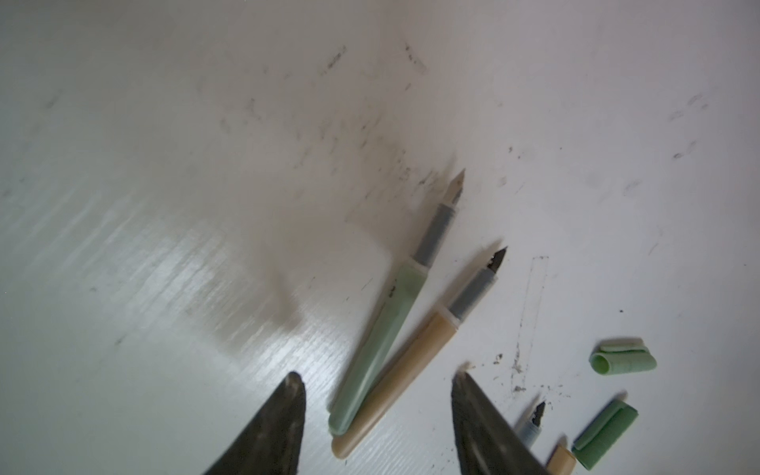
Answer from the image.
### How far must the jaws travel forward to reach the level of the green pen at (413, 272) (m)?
About 0.037 meters

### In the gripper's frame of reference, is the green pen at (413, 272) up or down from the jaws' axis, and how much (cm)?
Up: 2.1 centimeters

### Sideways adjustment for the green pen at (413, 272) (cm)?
Right: 1.5 centimeters

